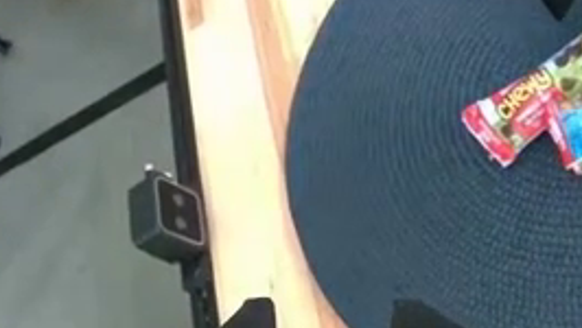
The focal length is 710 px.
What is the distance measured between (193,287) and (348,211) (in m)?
0.123

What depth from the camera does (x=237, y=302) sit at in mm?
461

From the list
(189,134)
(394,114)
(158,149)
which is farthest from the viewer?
(158,149)

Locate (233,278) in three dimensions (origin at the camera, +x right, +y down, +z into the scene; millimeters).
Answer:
(-39, 76, 470)

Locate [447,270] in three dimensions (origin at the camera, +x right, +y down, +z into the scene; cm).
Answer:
(8.6, 5.9, 39.3)

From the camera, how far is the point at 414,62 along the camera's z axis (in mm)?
463

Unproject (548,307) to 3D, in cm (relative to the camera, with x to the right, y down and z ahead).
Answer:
(13.0, 7.2, 35.7)

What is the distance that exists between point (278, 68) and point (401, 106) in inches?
4.38

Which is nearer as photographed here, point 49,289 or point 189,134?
point 189,134

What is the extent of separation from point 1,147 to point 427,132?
198.8cm

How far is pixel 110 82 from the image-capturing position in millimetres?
2013

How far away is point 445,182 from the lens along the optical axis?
0.417 m

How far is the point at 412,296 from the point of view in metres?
0.398

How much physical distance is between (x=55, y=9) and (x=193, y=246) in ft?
6.724

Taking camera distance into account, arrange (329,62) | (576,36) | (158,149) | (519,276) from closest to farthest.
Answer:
(519,276) → (576,36) → (329,62) → (158,149)

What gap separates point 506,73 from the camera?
1.403 ft

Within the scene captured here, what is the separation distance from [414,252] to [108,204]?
1501mm

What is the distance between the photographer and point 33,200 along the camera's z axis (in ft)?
6.514

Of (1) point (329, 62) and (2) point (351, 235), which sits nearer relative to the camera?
(2) point (351, 235)

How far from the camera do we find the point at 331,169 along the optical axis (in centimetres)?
46.2

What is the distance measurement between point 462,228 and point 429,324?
1.035 ft

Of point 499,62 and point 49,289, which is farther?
point 49,289

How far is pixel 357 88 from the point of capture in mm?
477
